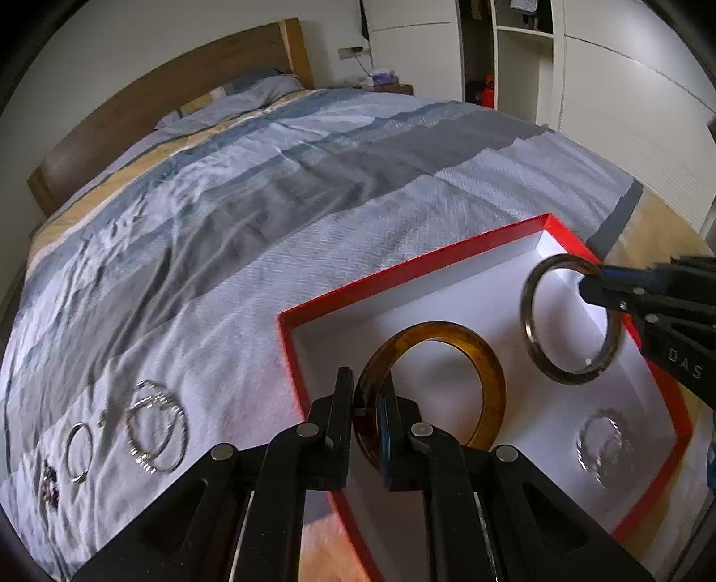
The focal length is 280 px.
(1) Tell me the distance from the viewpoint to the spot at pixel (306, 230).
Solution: 24.8 cm.
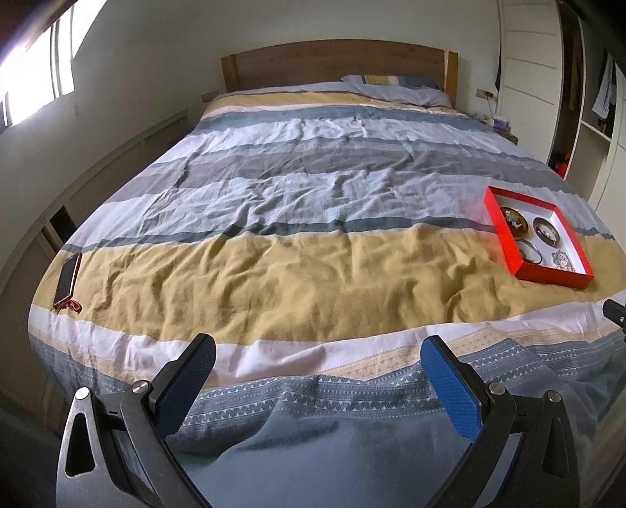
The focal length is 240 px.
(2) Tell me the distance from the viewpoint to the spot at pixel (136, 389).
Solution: 5.6 cm.
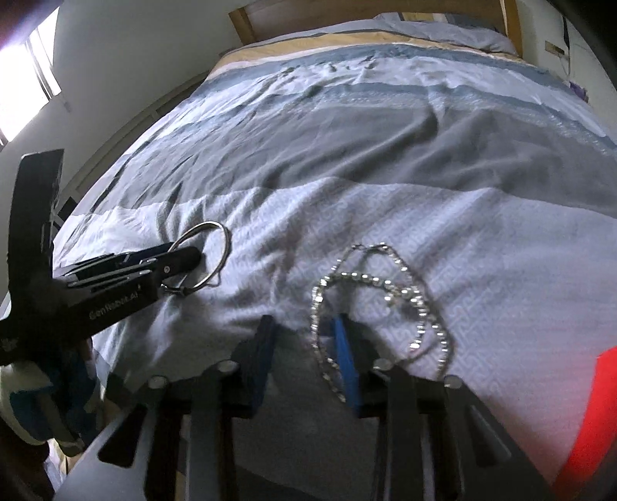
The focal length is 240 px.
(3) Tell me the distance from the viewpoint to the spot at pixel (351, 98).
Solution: 25.3 cm.
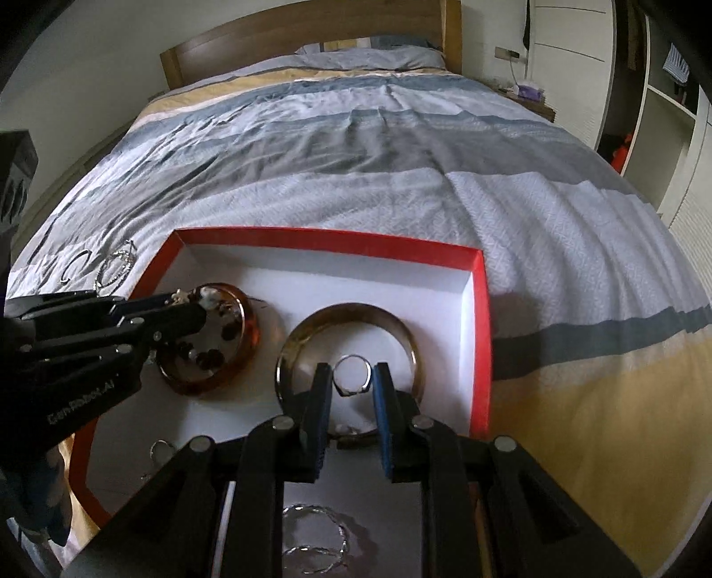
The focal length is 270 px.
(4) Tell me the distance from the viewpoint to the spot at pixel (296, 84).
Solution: 75.8 cm.
